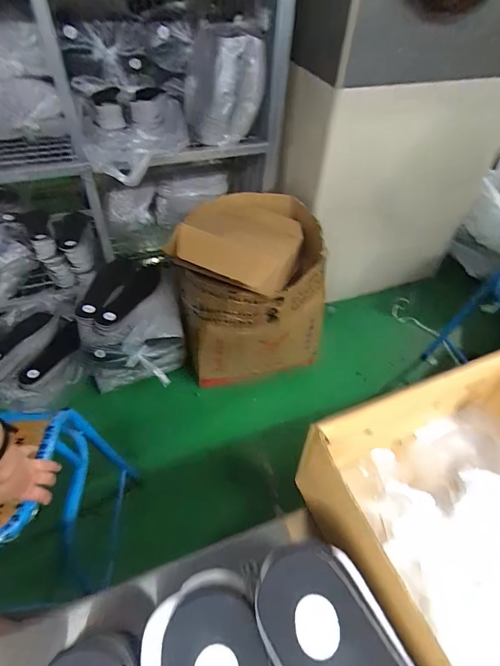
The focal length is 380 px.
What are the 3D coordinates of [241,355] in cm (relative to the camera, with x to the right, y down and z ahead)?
(-2.4, 6.4, 110.3)

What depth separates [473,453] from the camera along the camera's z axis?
345 millimetres

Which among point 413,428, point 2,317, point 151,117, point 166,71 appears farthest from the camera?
point 2,317

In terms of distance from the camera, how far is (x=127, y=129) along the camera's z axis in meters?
0.88

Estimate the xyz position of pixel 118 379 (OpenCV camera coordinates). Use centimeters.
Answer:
(-39.6, 14.1, 115.8)

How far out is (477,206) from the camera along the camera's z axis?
1317 millimetres

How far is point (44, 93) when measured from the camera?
0.93 meters

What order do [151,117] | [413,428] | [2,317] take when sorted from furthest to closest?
[2,317], [151,117], [413,428]

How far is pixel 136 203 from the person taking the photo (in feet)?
4.33

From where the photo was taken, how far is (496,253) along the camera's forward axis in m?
1.41

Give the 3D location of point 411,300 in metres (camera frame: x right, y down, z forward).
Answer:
(0.626, -0.127, 1.485)

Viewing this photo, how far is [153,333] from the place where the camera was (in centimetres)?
102.8

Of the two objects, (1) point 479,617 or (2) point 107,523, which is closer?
(1) point 479,617

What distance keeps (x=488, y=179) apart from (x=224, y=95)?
3.536 ft

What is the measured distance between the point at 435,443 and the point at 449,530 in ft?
0.25

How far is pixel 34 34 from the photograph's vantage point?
84.3 cm

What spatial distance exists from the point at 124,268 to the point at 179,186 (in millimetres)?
341

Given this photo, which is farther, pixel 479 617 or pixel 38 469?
pixel 38 469

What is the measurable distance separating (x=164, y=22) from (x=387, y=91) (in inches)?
24.20

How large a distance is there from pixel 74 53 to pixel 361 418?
1.12 meters

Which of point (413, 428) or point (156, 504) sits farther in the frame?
point (156, 504)

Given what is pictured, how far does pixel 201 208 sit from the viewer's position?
45.68 inches

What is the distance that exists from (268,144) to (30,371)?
3.033 ft
